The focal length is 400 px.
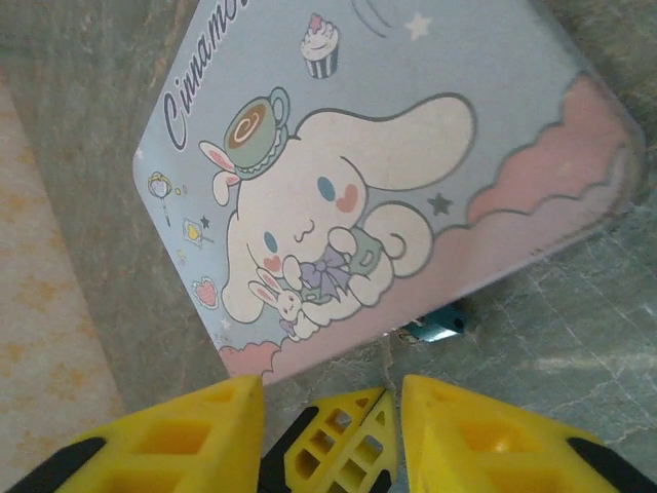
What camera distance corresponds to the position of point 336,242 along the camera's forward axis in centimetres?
12.5

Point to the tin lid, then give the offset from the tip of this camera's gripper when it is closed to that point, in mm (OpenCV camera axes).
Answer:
(339, 195), offset (2, -49, 27)

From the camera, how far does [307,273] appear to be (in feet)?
0.448

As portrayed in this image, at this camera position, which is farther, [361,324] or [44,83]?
[44,83]

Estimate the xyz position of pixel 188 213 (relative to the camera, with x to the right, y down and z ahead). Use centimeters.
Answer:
(-6.4, -1.3, 17.6)

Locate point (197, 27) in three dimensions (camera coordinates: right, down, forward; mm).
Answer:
(-49, -78, 143)

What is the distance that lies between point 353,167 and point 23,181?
0.713 m

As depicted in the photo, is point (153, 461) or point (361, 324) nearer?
point (153, 461)

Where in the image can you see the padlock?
[436, 329]

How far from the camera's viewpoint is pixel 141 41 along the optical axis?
309 millimetres

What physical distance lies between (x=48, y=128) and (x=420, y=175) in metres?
0.554

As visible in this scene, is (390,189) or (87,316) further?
(87,316)

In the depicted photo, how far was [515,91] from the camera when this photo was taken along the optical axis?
8.3cm

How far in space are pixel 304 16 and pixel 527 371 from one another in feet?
0.530

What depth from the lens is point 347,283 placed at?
4.96 inches

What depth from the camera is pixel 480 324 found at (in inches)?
7.11

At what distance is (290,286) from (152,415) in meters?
0.076

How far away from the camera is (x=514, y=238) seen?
0.090 meters

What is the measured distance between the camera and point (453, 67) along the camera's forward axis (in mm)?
90
